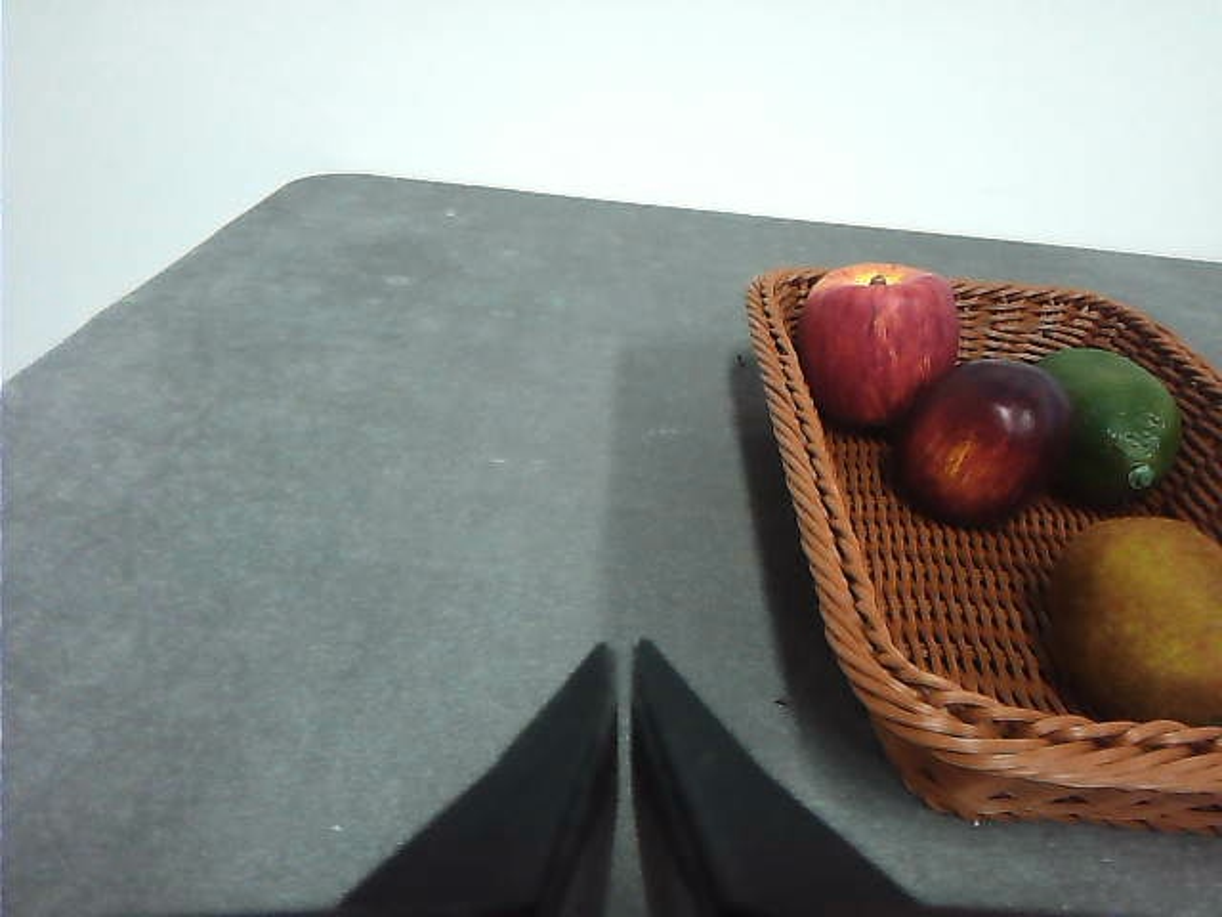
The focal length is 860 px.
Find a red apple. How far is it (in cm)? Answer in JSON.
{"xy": [881, 323], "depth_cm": 36.0}
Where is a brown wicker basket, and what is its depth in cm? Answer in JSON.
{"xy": [930, 612], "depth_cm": 29.9}
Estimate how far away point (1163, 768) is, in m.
0.19
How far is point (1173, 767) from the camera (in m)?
0.19
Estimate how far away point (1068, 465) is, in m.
0.35
